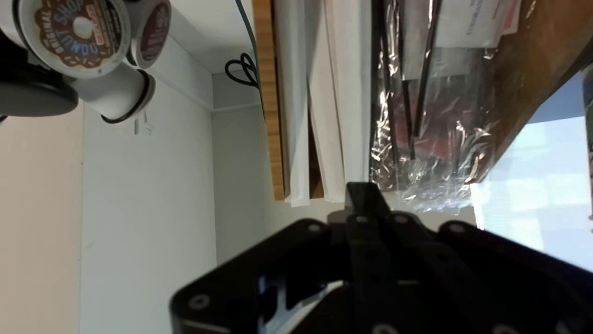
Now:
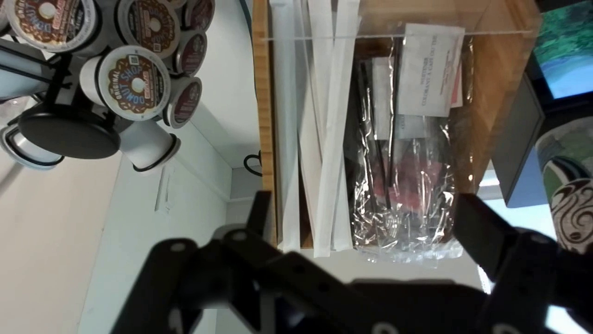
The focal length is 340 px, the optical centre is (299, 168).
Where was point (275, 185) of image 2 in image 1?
[281, 141]
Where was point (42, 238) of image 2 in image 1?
[18, 175]
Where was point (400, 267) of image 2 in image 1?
hidden
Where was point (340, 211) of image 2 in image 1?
[356, 164]
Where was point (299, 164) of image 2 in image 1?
[309, 113]
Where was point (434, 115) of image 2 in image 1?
[480, 46]
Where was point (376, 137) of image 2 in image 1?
[404, 77]
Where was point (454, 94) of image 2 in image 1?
[509, 17]
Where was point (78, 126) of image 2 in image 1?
[15, 84]
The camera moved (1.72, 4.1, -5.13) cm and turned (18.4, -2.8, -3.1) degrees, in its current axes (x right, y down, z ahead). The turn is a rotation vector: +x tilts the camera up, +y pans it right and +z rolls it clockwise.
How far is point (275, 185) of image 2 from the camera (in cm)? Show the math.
In image 1: (281, 141)
Lens distortion: small
Without the rotation = (281, 141) rotated by (-18.4, 2.8, 3.1) degrees = (296, 251)
Parallax in y = 251 - 185 = 66 px
Pixels from centre = 251 - 168 = 83 px
Depth = (focal length × move down - pixels from centre × move ahead) / parallax = (340 × 4.1 - 83 × (-5.13)) / 66 = (1394 - (-425.79)) / 66 = 1819.79 / 66 = 27.6 cm
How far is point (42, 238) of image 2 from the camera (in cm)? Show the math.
In image 1: (18, 175)
Lens distortion: small
Without the rotation = (18, 175) rotated by (-18.4, 2.8, 3.1) degrees = (28, 271)
Parallax in y = 271 - 238 = 33 px
Pixels from centre = 271 - 168 = 103 px
Depth = (focal length × move down - pixels from centre × move ahead) / parallax = (340 × 4.1 - 103 × (-5.13)) / 33 = (1394 - (-528.39)) / 33 = 1922.39 / 33 = 58.3 cm
